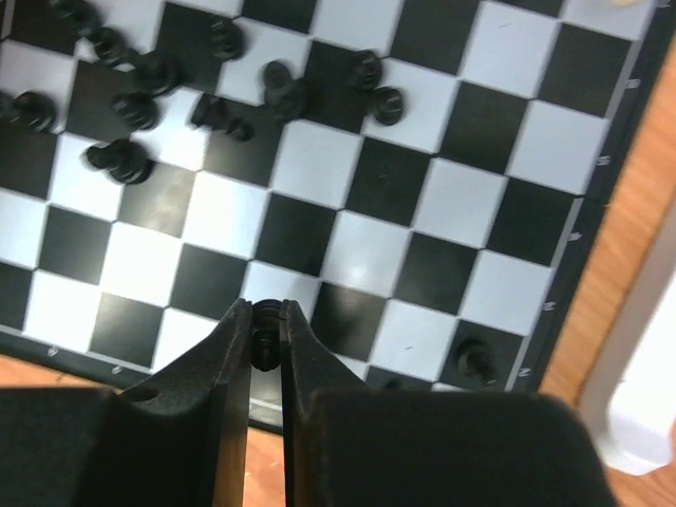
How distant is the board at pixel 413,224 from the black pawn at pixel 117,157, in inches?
Estimated: 4.9in.
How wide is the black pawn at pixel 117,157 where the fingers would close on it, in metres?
Around 0.017m across.
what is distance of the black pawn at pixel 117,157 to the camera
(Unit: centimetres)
That's 18.0cm.
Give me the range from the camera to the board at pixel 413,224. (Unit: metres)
Somewhere near 0.195m.
